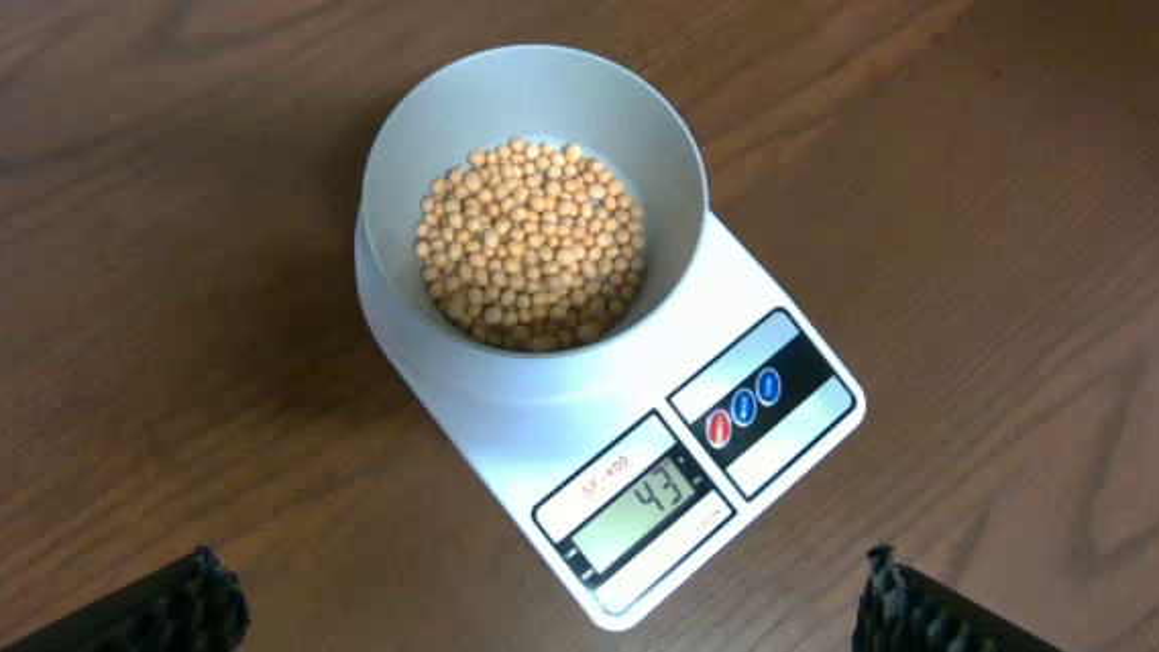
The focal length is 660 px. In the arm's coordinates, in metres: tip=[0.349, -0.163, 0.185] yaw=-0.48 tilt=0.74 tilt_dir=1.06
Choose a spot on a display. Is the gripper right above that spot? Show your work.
Display: at (646, 502)
Spot straight below the gripper: (537, 573)
Error right in the image ≈ 0.043 m
Error up in the image ≈ 0.029 m
Image right, in the arm's axes = (cos(yaw), sin(yaw)) = (cos(-0.48), sin(-0.48)) = (0.887, -0.462)
Image up, in the arm's axes = (-sin(yaw), cos(yaw)) = (0.462, 0.887)
Move = error right * image right + error up * image up = 0.043 * (0.887, -0.462) + 0.029 * (0.462, 0.887) = (0.052, 0.006) m
Target = tip + move = (0.349, -0.163) + (0.052, 0.006) = (0.401, -0.157) m
Distance to move = sqrt(0.052^2 + 0.006^2) = 0.052 m
Lined up (within 0.02 m)? 0.052 >= 0.02, so no
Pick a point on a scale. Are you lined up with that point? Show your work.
Scale: at (638, 439)
Spot straight below the gripper: (537, 573)
Error right in the image ≈ 0.040 m
Error up in the image ≈ 0.055 m
Image right, in the arm's axes = (cos(yaw), sin(yaw)) = (cos(-0.48), sin(-0.48)) = (0.887, -0.462)
Image up, in the arm's axes = (-sin(yaw), cos(yaw)) = (0.462, 0.887)
Move = error right * image right + error up * image up = 0.040 * (0.887, -0.462) + 0.055 * (0.462, 0.887) = (0.061, 0.030) m
Target = tip + move = (0.349, -0.163) + (0.061, 0.030) = (0.410, -0.133) m
Distance to move = sqrt(0.061^2 + 0.030^2) = 0.068 m
Lined up (within 0.02 m)? 0.068 >= 0.02, so no
